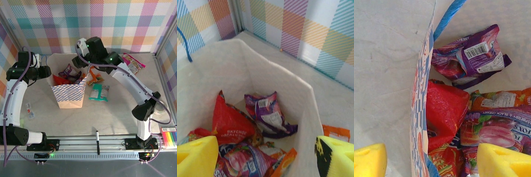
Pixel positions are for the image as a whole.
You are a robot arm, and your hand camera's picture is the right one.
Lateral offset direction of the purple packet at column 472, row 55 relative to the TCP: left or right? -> right
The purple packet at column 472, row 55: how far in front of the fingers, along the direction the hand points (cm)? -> 20.4 centimetres
